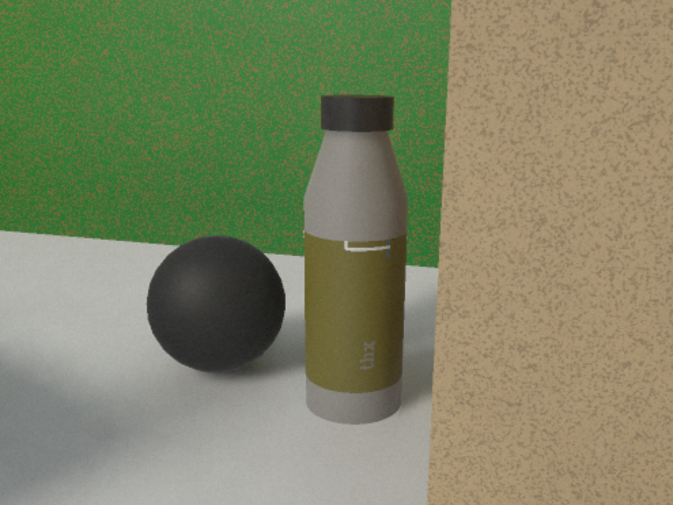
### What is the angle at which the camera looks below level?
~15 deg

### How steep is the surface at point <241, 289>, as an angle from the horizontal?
~63 deg

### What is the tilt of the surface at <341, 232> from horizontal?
~90 deg

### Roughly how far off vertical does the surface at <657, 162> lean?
~0 deg

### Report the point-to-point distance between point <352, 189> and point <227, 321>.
~4 inches

